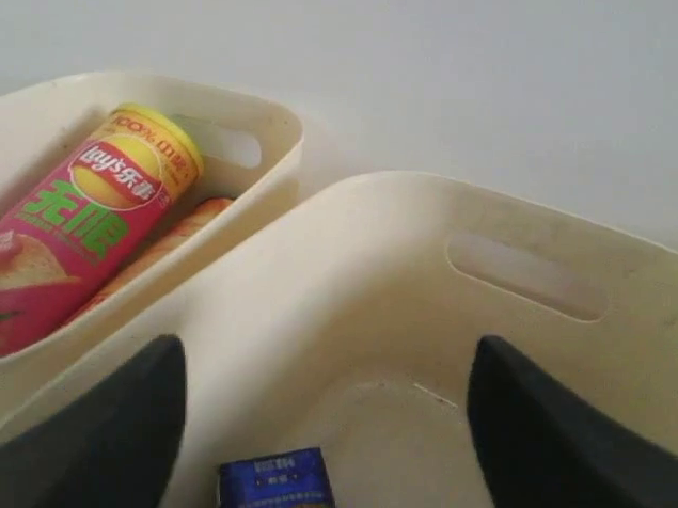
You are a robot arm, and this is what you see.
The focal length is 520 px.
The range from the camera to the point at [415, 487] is 26.9 cm.
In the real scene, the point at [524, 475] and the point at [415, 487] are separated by 19.2 cm, point to point.
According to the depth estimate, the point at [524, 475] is 9.3 cm from the camera.
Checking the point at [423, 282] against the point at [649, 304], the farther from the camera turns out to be the point at [423, 282].
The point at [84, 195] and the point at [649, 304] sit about 29.2 cm from each other.
